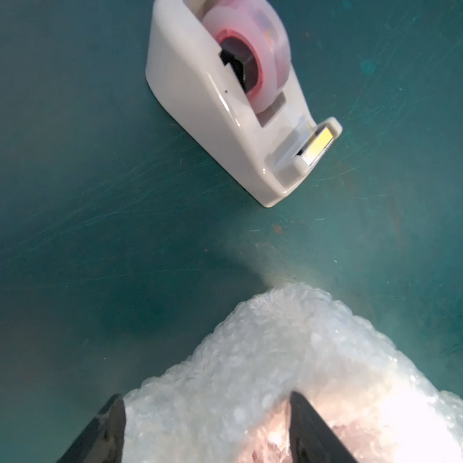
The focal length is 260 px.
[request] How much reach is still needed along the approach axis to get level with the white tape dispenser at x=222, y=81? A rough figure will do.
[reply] 3 inches
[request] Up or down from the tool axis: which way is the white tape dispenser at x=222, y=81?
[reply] up
